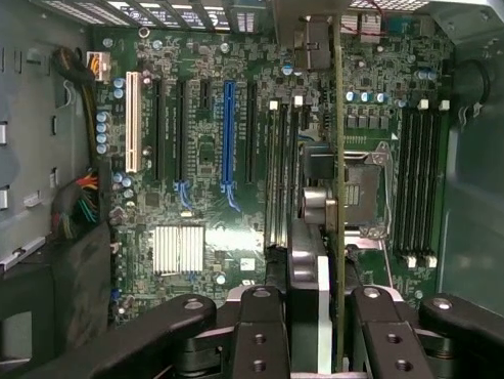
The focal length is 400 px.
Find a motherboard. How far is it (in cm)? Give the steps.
Position in the image: (210, 118)
Endpoints: (112, 175), (446, 153)
Span in pixels = sqrt((446 - 112)^2 + (175 - 153)^2) = 335 px
Real span: about 30.7 cm
Depth = focal length * real span / span in pixels = 400 * 30.7 / 335 = 36.7 cm
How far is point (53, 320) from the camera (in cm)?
24.9
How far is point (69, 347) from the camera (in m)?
0.268
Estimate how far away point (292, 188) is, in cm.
37.0
